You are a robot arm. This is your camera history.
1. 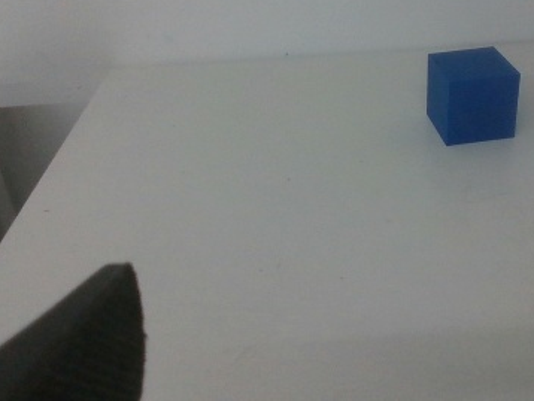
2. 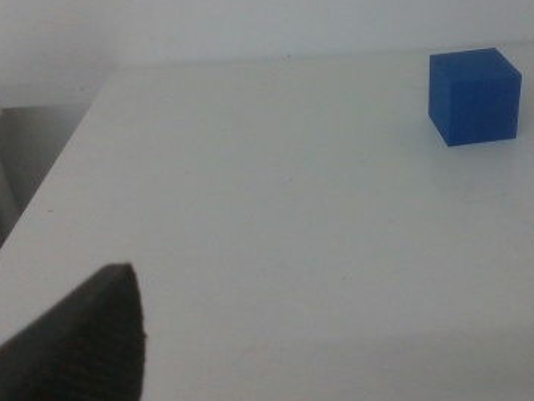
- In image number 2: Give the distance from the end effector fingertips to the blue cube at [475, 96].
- Approx. 36.4 cm
